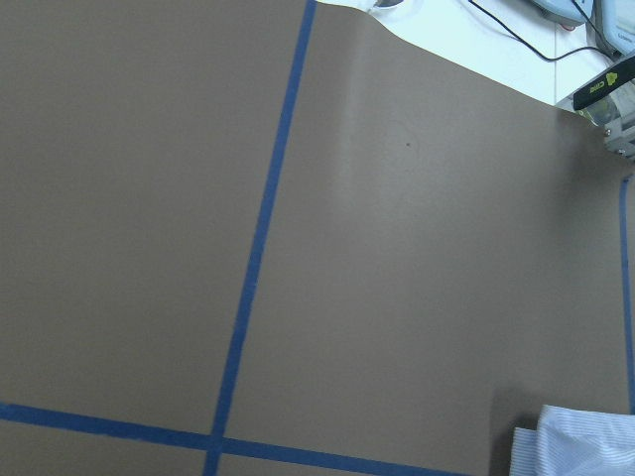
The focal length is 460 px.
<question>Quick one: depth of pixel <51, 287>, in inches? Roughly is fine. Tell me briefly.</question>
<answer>Measured from the camera, pixel <51, 287> is 13 inches away.</answer>
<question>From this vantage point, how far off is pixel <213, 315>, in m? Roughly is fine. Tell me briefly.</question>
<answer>In this image, the depth of pixel <213, 315> is roughly 0.35 meters.</answer>
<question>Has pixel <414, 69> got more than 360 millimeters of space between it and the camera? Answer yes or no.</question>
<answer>yes</answer>
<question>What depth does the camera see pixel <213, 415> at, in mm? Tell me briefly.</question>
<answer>The estimated depth of pixel <213, 415> from the camera is 332 millimeters.</answer>
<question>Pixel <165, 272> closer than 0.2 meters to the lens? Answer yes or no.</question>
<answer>no</answer>
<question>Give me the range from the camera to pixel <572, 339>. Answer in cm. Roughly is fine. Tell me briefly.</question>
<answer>The estimated depth of pixel <572, 339> from the camera is 45 centimeters.</answer>
